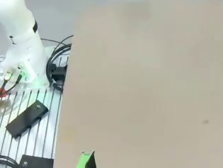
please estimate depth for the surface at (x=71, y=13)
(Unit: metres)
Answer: 2.670 m
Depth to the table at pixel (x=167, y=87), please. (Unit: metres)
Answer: 0.658 m
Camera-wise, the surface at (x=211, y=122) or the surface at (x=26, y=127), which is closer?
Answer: the surface at (x=211, y=122)
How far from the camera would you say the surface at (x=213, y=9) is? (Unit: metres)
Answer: 0.909 m
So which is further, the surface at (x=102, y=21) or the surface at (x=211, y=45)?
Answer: the surface at (x=102, y=21)
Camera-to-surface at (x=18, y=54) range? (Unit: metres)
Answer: 0.871 m
